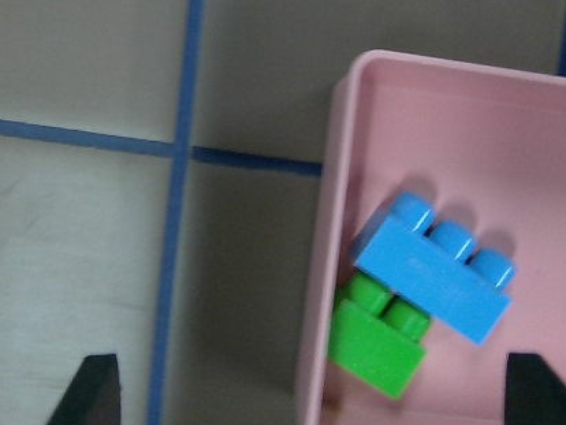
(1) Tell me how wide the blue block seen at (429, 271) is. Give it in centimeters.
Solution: 5.6cm.
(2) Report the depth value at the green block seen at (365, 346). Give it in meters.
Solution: 0.391m.
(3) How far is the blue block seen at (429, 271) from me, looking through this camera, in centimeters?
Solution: 38.9cm.
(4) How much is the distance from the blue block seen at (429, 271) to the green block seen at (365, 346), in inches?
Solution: 2.4in.
